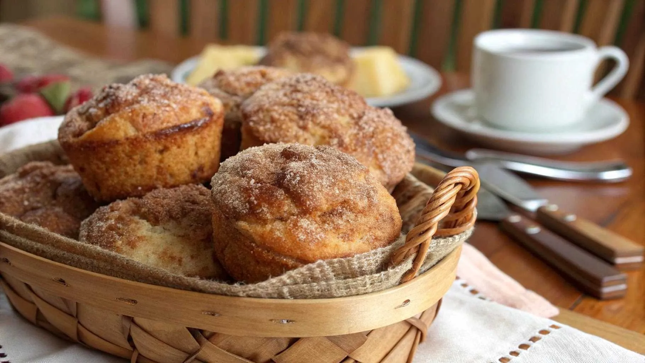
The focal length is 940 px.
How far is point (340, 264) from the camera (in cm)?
39.2
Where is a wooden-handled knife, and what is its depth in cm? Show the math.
Pixel: (555, 250)
Edges: (477, 199), (624, 294)
Size in pixels = sqrt((624 - 477)^2 + (294 - 199)^2) = 175 px
True size: about 9.5 cm
Depth = focal length * true size / size in pixels = 940 * 9.5 / 175 = 51.0 cm
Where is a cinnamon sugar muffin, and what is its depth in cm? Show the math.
Pixel: (296, 210)
Edges: (213, 216), (395, 202)
Size in pixels = sqrt((395 - 213)^2 + (216 - 202)^2) = 183 px
True size: about 7.9 cm
Depth = focal length * true size / size in pixels = 940 * 7.9 / 183 = 40.6 cm
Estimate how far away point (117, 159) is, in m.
0.45
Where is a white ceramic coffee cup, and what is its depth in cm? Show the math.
Pixel: (538, 77)
Edges: (472, 82), (626, 71)
Size in pixels = sqrt((626 - 472)^2 + (82 - 71)^2) = 154 px
True size: about 10.8 cm
Depth = focal length * true size / size in pixels = 940 * 10.8 / 154 = 65.9 cm
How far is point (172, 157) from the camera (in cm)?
45.4
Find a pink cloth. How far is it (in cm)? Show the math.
Pixel: (499, 284)
Edges: (459, 260), (555, 315)
Size in pixels = sqrt((555 - 459)^2 + (315 - 260)^2) = 111 px
True size: about 5.7 cm
Depth = focal length * true size / size in pixels = 940 * 5.7 / 111 = 48.3 cm
